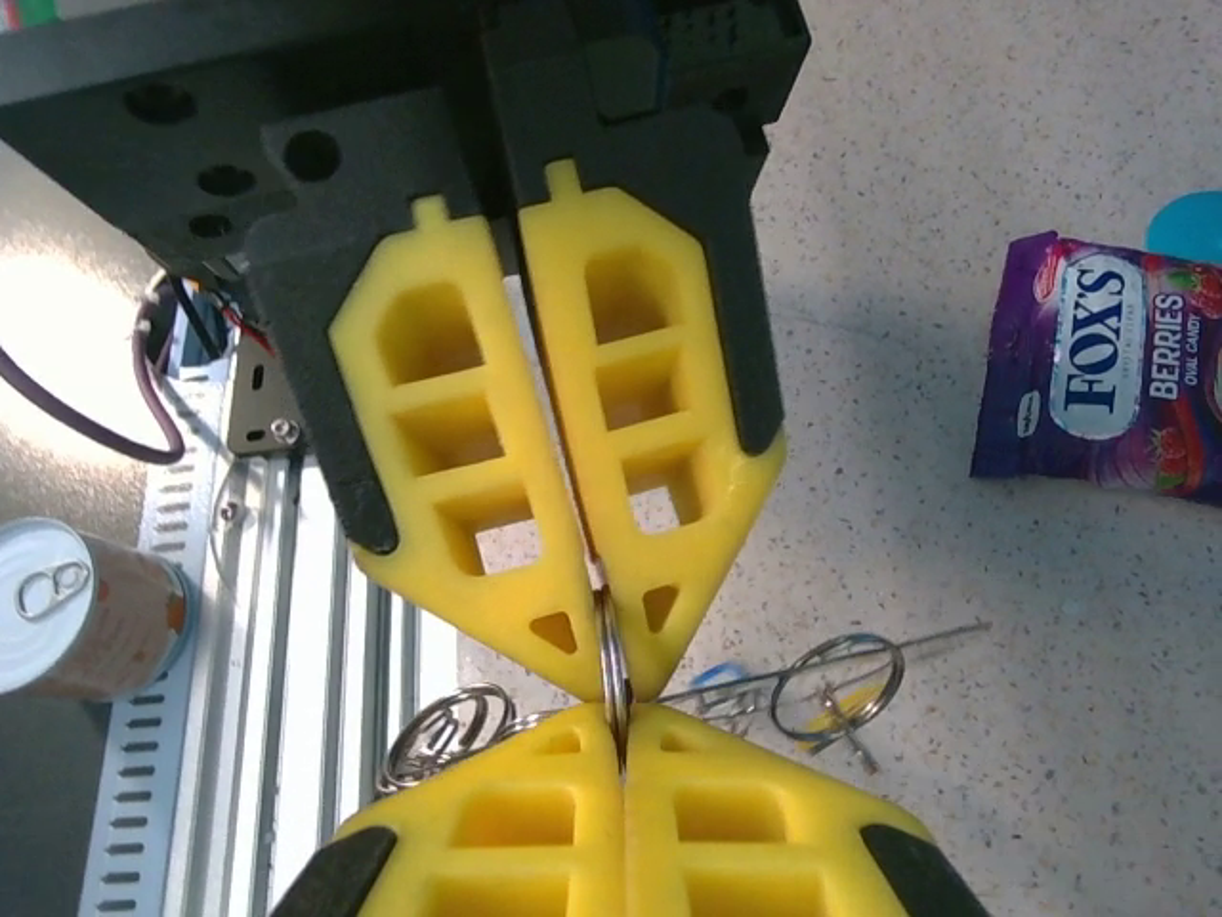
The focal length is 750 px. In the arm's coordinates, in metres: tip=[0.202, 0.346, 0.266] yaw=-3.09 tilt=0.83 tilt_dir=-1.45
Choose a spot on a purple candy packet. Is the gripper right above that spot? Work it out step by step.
Purple candy packet: pixel (1104, 342)
Where the gripper would land: (669, 753)
Error right in the picture: about 0.208 m
Error up in the picture: about 0.173 m
Picture right, in the arm's axes = (cos(yaw), sin(yaw)) = (cos(-3.09), sin(-3.09)) = (-0.999, -0.052)
Picture up, in the arm's axes = (-sin(yaw), cos(yaw)) = (0.052, -0.999)
Move = error right * picture right + error up * picture up = 0.208 * (-0.999, -0.052) + 0.173 * (0.052, -0.999) = (-0.199, -0.184) m
New position = tip + move = (0.202, 0.346) + (-0.199, -0.184) = (0.003, 0.162) m
Distance to move = sqrt((-0.199)^2 + (-0.184)^2) = 0.271 m
Lined up (within 0.02 m)? 0.271 >= 0.02, so no
